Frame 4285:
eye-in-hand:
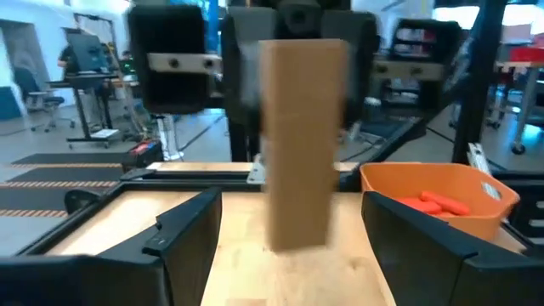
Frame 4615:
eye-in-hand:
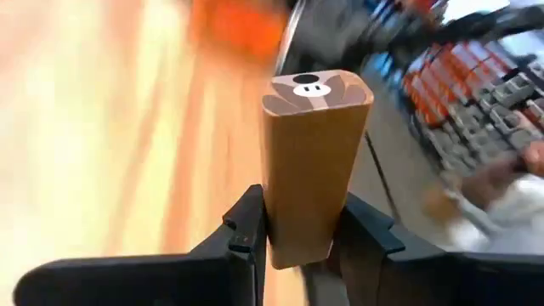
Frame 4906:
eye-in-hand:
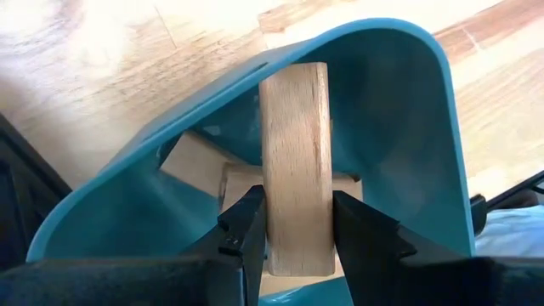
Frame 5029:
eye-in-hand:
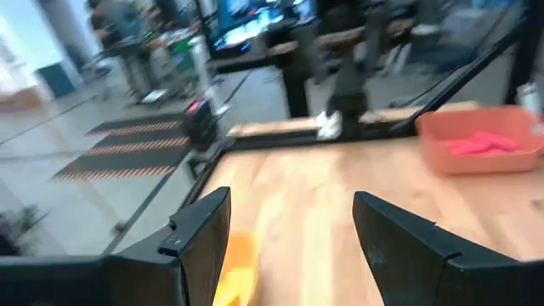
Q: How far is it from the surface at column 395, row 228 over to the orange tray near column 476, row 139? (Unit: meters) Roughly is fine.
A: 0.66 meters
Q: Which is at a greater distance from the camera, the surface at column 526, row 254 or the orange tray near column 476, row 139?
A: the orange tray near column 476, row 139
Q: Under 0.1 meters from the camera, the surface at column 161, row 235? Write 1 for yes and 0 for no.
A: 1
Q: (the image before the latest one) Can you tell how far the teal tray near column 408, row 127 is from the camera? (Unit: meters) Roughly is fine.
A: 0.12 meters
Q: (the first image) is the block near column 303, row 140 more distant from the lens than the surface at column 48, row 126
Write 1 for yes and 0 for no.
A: 0
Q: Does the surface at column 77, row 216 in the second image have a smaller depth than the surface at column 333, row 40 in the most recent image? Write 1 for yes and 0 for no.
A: 1
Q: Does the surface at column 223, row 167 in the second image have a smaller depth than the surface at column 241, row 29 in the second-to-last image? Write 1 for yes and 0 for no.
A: 0
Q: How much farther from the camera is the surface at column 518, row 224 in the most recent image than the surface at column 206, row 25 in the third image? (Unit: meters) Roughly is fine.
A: 0.29 meters
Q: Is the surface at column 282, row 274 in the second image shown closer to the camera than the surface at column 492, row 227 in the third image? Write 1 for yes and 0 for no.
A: 0
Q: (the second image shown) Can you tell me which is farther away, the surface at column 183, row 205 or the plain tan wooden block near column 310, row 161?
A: the surface at column 183, row 205
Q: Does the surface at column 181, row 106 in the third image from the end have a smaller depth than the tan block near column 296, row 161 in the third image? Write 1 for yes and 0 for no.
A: 0
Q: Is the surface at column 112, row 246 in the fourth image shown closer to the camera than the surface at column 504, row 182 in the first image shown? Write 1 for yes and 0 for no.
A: 0
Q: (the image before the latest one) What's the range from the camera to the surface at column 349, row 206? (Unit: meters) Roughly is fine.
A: 0.09 meters
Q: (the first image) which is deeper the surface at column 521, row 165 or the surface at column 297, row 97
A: the surface at column 521, row 165
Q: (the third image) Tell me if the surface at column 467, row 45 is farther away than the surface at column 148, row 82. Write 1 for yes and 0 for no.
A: 1
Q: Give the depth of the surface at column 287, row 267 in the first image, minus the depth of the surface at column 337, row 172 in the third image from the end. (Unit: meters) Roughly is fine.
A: 0.30 meters
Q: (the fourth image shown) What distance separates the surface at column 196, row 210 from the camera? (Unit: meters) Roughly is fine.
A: 0.08 meters
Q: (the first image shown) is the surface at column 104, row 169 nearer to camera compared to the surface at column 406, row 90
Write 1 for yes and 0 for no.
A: 0
